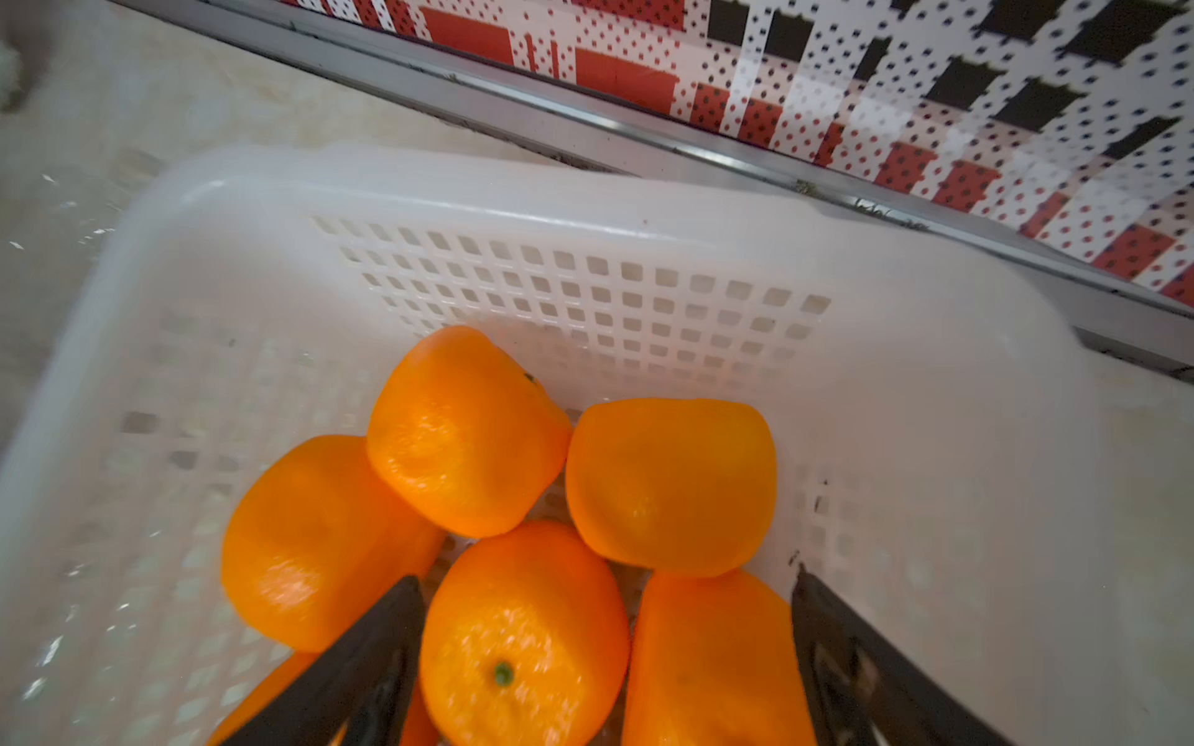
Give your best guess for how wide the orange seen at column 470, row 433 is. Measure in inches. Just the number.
2.5
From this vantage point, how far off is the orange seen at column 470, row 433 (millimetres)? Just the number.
132
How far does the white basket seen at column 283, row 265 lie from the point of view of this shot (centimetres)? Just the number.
16.3
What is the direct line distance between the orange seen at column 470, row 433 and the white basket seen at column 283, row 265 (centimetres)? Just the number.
10.5
